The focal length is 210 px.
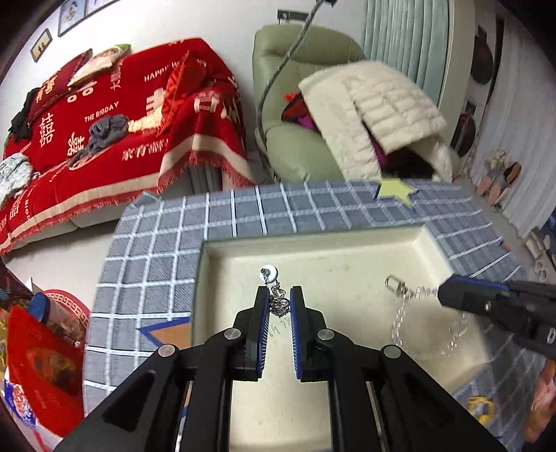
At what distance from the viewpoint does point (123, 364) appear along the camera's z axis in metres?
0.146

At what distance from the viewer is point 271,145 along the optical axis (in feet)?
2.089

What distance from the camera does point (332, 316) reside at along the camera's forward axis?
199 mm

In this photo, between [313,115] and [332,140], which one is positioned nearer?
[332,140]

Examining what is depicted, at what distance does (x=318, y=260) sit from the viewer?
0.808ft

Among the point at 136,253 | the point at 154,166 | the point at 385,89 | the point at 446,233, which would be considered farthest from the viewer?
the point at 154,166

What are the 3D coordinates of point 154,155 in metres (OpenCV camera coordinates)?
(-0.503, -0.329, 0.701)

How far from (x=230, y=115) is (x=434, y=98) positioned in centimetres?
114.4

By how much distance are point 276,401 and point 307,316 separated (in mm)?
116

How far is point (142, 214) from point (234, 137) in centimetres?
52.1

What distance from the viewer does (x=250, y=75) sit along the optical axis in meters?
1.124

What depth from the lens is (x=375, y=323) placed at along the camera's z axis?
192mm

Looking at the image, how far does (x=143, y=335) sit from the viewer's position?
0.173 m

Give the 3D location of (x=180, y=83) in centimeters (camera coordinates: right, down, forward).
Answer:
(-41.9, -64.7, 65.1)

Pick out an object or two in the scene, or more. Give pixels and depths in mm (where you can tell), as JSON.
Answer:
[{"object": "sofa", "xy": [104, 121]}, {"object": "silver chain", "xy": [277, 299]}, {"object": "shared cream tray", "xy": [348, 243], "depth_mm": 253}]

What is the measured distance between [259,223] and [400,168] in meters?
0.541

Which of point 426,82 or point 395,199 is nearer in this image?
point 395,199

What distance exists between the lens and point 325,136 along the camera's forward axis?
57.2cm
